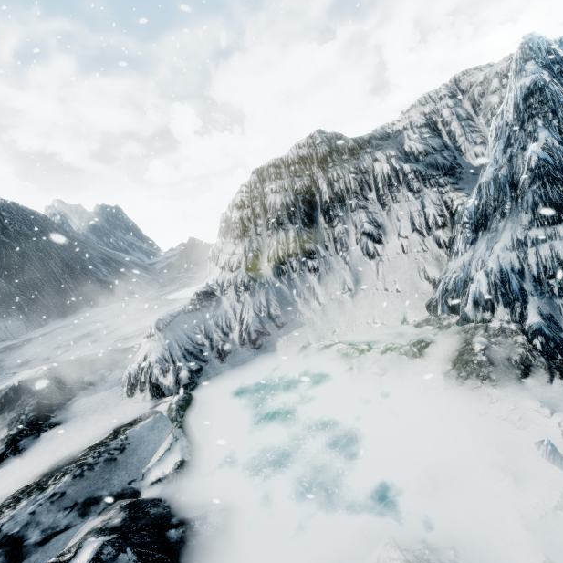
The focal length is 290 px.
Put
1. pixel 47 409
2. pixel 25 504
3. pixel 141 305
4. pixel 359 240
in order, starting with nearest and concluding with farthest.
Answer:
pixel 25 504, pixel 47 409, pixel 359 240, pixel 141 305

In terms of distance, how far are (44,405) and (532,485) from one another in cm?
824

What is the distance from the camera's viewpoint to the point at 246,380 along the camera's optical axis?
5.73 m

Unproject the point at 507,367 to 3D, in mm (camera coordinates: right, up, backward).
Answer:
(2809, -1066, -3616)

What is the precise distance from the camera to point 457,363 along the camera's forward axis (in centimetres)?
405

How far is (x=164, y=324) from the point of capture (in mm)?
7265

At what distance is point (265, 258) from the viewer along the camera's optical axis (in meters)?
8.49

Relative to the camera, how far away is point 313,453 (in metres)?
3.73

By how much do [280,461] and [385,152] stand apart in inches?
364

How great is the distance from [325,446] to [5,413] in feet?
22.7

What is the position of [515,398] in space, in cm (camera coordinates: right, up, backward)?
(265, -132, -330)

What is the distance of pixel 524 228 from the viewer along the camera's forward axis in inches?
197

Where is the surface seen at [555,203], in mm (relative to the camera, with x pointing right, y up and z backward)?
(4519, 1293, -4820)

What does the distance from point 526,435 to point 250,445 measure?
126 inches

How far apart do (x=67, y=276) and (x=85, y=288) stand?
1552 mm

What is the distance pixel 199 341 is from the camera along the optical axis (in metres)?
6.71

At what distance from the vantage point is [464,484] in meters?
2.71

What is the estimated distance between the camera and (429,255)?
7.05 metres

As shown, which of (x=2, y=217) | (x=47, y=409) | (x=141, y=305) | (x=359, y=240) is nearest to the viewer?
(x=47, y=409)

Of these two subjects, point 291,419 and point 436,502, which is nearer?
point 436,502

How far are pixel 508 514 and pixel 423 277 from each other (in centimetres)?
496

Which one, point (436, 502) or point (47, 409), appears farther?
point (47, 409)

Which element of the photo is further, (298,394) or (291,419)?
(298,394)
